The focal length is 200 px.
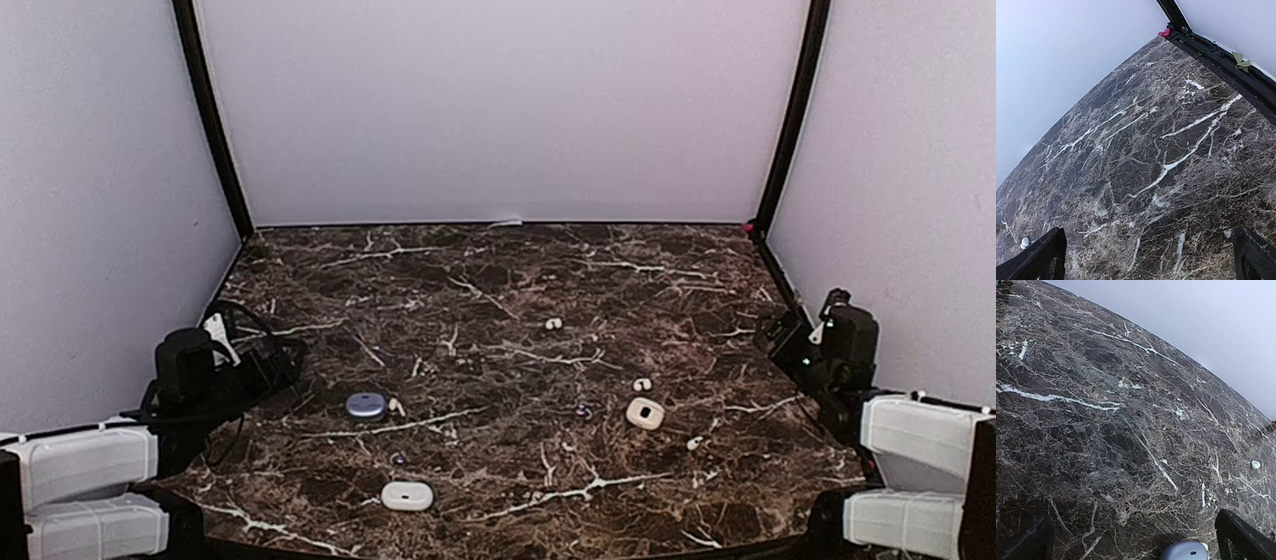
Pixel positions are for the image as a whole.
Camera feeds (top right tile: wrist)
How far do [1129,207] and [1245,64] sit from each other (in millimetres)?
281

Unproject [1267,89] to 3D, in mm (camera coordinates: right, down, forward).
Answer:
(188, -73, 237)

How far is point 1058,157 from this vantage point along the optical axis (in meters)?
0.409

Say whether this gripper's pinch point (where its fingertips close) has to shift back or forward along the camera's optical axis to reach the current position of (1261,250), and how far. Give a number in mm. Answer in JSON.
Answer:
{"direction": "back", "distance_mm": 29}

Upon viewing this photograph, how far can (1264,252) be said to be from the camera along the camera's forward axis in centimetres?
6.2

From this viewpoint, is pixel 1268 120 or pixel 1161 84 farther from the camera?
pixel 1161 84

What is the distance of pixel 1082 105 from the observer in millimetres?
464

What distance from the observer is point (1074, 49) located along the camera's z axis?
0.435 meters

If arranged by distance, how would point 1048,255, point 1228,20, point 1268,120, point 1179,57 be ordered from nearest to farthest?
point 1048,255, point 1268,120, point 1228,20, point 1179,57

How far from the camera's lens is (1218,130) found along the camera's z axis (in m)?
0.214

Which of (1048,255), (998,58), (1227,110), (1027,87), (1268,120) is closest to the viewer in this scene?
(1048,255)

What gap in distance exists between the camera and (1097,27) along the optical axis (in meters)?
0.413

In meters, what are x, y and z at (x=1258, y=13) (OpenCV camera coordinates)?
(0.141, -0.151, 0.171)

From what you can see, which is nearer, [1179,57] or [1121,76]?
[1179,57]

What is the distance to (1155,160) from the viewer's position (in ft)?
0.819

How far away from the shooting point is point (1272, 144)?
0.546ft

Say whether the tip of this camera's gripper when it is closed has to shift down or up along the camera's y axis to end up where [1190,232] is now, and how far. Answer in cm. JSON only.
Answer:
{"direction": "down", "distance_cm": 3.9}

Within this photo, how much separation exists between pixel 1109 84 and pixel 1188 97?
0.725 ft

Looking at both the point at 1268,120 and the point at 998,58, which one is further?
the point at 998,58

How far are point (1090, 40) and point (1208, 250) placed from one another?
1.547ft

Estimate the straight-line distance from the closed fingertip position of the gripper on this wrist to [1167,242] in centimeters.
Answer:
10.8

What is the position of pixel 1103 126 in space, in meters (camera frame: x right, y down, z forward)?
(-0.060, -0.024, 0.360)

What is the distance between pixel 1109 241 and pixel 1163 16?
488mm

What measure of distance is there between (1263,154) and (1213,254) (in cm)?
10.7

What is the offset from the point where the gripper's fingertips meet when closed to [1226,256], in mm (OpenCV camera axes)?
(72, 52, 50)

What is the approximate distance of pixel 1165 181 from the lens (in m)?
0.224

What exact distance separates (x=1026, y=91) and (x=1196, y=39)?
445mm
